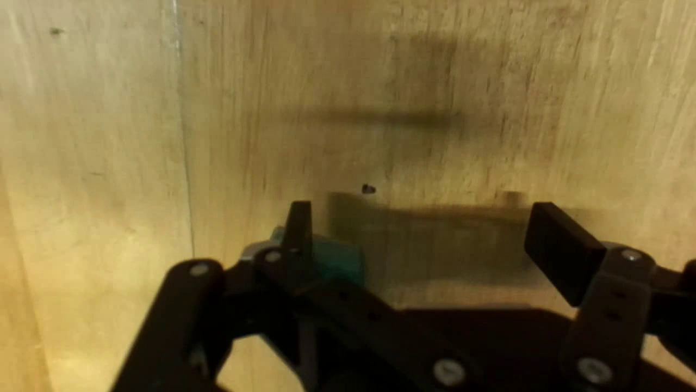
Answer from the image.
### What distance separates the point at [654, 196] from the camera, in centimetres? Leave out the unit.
17.6

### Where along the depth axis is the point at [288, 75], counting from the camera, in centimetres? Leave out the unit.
16.2

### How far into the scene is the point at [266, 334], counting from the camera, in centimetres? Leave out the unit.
11.6

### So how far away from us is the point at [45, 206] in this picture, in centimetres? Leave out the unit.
17.8

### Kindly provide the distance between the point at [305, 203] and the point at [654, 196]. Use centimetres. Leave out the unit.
15.3

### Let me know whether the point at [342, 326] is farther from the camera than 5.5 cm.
yes

